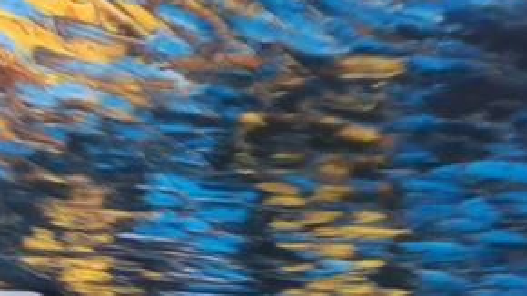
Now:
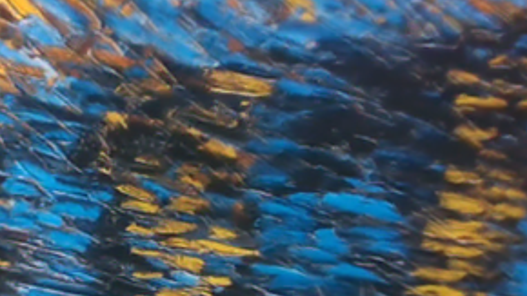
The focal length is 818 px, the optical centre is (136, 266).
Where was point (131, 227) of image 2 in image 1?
[275, 223]
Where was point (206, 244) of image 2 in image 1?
[354, 229]
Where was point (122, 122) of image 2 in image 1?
[260, 121]
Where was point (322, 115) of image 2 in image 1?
[456, 86]
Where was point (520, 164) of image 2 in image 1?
out of view
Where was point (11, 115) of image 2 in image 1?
[150, 129]
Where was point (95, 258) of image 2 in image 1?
[247, 258]
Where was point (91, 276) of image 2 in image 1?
[244, 276]
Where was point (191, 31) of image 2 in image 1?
[318, 22]
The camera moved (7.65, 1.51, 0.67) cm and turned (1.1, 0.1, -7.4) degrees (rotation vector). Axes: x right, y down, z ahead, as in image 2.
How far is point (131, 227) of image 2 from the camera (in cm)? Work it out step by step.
In image 1: (275, 223)
Lens distortion: small
With the camera's turn undone = (275, 223) rotated by (-1.1, -0.1, 7.4) degrees = (277, 257)
Parallax in x = 277 - 131 = 146 px
Pixels from centre = 277 - 136 = 141 px
Depth = (focal length · move right - pixels from centre · move ahead) / parallax = (818 · 7.65 - 141 · 0.67) / 146 = (6257.7 - 94.47) / 146 = 6163.23 / 146 = 42.2 cm
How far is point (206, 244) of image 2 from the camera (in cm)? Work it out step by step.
In image 1: (354, 229)
Lens distortion: small
With the camera's turn undone = (354, 229) rotated by (-1.1, -0.1, 7.4) degrees = (354, 273)
Parallax in x = 354 - 206 = 148 px
Pixels from centre = 354 - 136 = 218 px
Depth = (focal length · move right - pixels from centre · move ahead) / parallax = (818 · 7.65 - 218 · 0.67) / 148 = (6257.7 - 146.06) / 148 = 6111.64 / 148 = 41.3 cm
